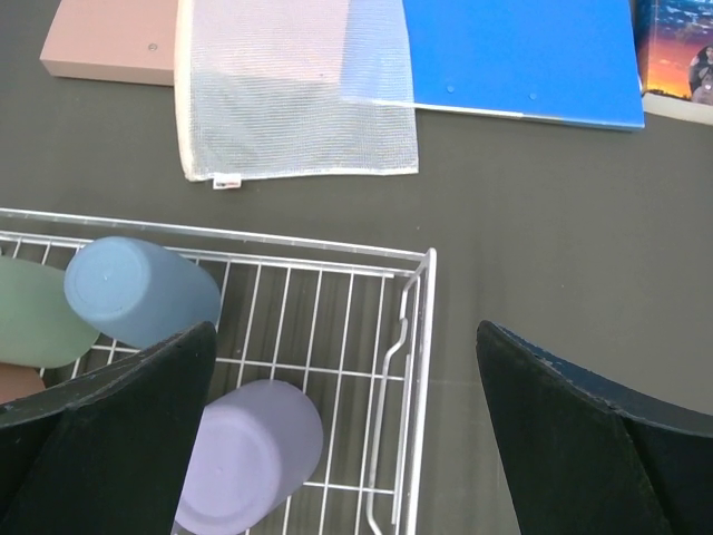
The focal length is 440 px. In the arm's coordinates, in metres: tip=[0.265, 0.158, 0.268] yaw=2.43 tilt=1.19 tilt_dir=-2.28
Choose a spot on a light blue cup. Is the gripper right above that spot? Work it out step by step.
Light blue cup: at (129, 287)
Where the gripper would land: (347, 381)
Gap right in the image ≈ -0.129 m
Gap up in the image ≈ 0.042 m
Image right, in the arm's axes = (cos(yaw), sin(yaw)) = (cos(2.43), sin(2.43)) = (-0.757, 0.653)
Image up, in the arm's axes = (-sin(yaw), cos(yaw)) = (-0.653, -0.757)
Move = gap right × image right + gap up × image up = -0.129 × (-0.757, 0.653) + 0.042 × (-0.653, -0.757) = (0.070, -0.116) m
Goal = tip + move = (0.265, 0.158) + (0.070, -0.116) = (0.335, 0.042) m
Length of the move = √(0.070² + (-0.116)²) = 0.135 m
Lined up (within 0.02 m)? 0.135 ≥ 0.02, so no
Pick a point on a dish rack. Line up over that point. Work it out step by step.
Dish rack: at (330, 318)
Where the gripper would land: (347, 381)
Gap right in the image ≈ -0.017 m
Gap up in the image ≈ 0.057 m
Image right, in the arm's axes = (cos(yaw), sin(yaw)) = (cos(2.43), sin(2.43)) = (-0.757, 0.653)
Image up, in the arm's axes = (-sin(yaw), cos(yaw)) = (-0.653, -0.757)
Move = gap right × image right + gap up × image up = -0.017 × (-0.757, 0.653) + 0.057 × (-0.653, -0.757) = (-0.024, -0.054) m
Goal = tip + move = (0.265, 0.158) + (-0.024, -0.054) = (0.241, 0.104) m
Length of the move = √((-0.024)² + (-0.054)²) = 0.059 m
Lined up to begin with (within 0.02 m)? 0.059 ≥ 0.02, so no
